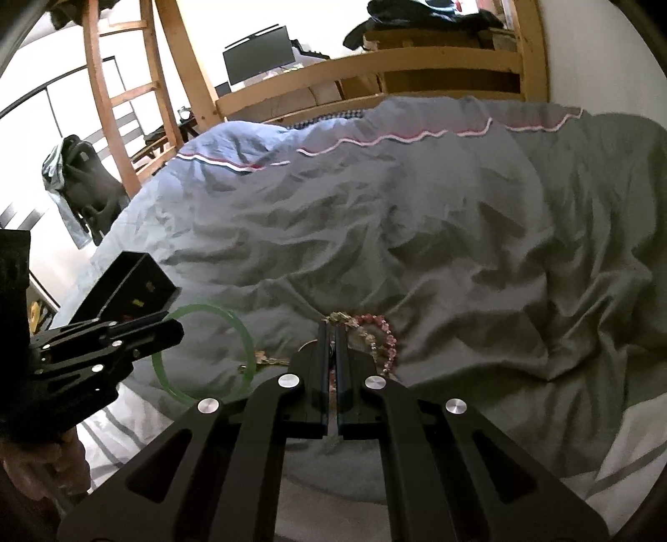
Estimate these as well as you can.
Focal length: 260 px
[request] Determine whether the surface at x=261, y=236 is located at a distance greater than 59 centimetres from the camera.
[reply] no
